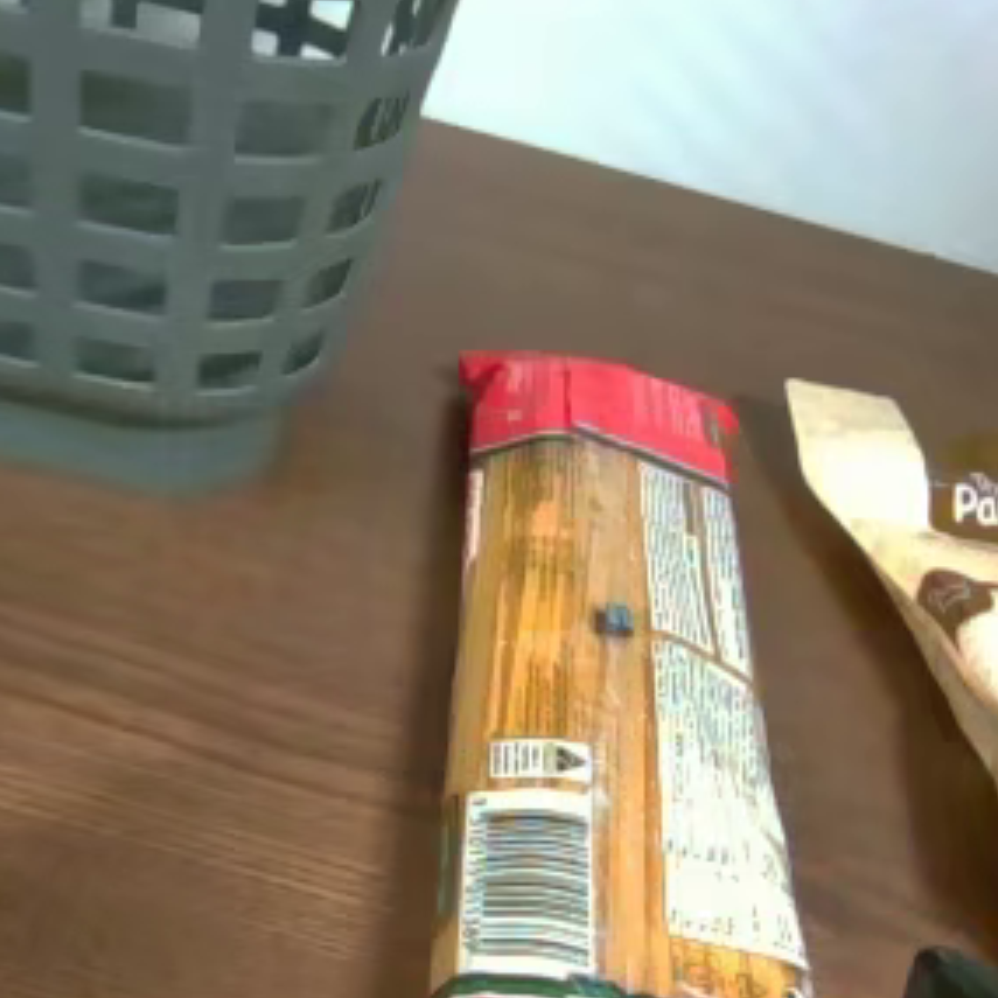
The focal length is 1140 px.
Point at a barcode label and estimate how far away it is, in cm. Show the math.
Location: (530, 831)
Edges: (463, 884), (593, 884)
Apparent span = 593 − 463 = 130 px
Actual span ≈ 2.6 cm
Distance from the camera = focal length × actual span ÷ apparent span = 1140 × 2.6 ÷ 130 = 22.8 cm
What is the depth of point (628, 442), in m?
0.34
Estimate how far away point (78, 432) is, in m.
0.32
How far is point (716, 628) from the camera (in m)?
0.30
